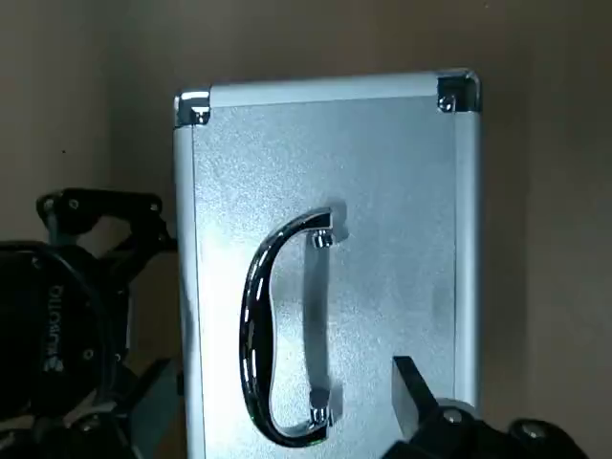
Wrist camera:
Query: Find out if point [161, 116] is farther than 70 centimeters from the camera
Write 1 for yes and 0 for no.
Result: 0
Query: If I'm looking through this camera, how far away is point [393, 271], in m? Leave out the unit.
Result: 0.187
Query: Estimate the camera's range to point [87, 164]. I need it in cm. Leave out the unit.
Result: 36.8
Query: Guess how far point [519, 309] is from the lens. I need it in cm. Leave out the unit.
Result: 32.3
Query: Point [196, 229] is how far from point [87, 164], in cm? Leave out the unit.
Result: 24.5
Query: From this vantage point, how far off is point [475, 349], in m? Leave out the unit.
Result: 0.189
